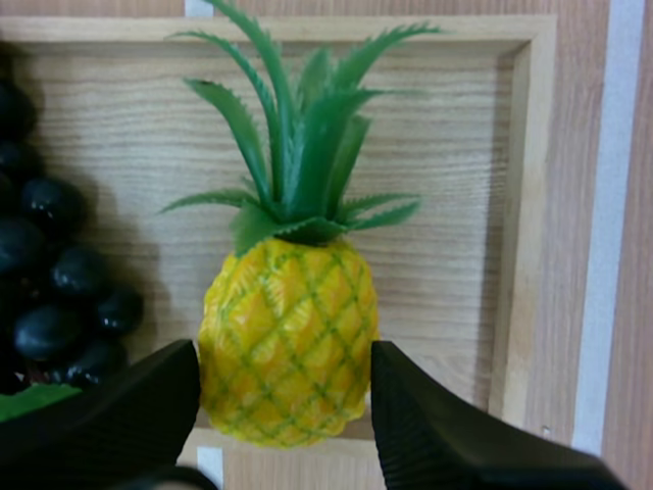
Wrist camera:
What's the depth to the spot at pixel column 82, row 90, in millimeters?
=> ~159 millimeters.
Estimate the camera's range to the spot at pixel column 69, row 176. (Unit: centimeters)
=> ~16.3 centimeters.
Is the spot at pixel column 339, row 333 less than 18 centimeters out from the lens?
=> Yep.
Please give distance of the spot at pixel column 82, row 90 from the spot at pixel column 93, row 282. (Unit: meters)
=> ~0.079 meters.
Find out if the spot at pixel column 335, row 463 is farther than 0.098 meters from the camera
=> Yep.
